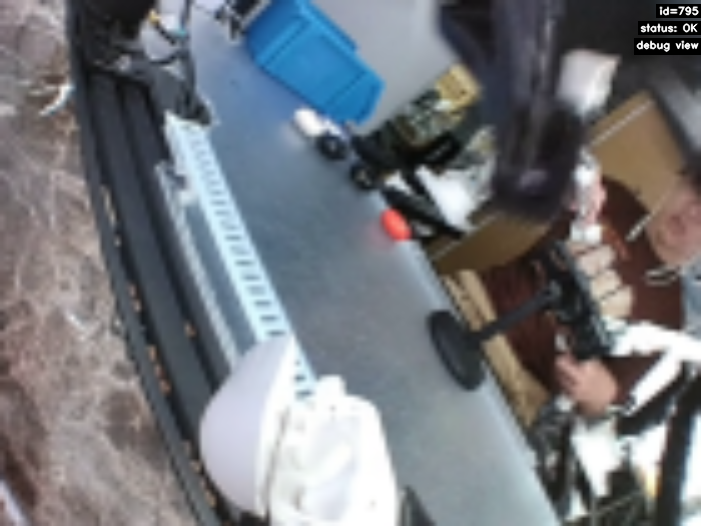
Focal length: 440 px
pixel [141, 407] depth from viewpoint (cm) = 17.3
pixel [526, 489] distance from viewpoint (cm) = 47.6
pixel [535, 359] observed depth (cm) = 87.6
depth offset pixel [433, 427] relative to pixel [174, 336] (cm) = 16.3
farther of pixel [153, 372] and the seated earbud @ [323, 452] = pixel [153, 372]
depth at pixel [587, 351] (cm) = 52.2
